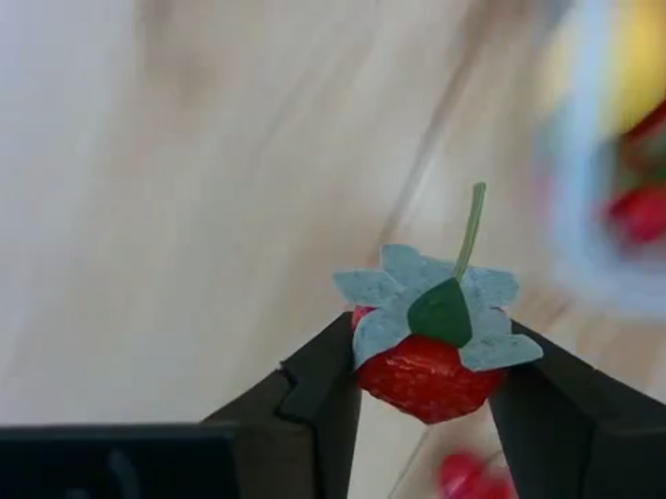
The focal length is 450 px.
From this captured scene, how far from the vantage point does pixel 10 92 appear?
17.6cm

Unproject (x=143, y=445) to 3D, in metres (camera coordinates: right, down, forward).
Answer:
(-0.015, 0.015, 0.036)

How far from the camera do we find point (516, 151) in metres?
0.18

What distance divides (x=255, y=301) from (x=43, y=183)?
0.09 metres

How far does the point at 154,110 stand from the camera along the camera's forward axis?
177mm

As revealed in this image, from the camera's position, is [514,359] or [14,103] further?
[14,103]

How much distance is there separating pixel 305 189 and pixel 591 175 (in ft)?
0.40

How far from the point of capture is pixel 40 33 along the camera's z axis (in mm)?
173

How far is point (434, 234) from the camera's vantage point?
0.18m

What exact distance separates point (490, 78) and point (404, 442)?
0.16m

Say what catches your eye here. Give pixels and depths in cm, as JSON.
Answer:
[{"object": "red toy strawberry", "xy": [422, 372], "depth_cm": 7.7}]

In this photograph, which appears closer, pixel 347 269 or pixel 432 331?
pixel 432 331

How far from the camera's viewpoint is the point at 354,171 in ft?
0.59

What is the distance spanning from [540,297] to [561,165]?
58 mm

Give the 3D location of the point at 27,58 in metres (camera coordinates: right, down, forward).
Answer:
(-0.110, -0.069, 0.174)

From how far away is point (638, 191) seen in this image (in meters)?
0.16

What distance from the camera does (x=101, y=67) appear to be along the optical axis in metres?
0.17
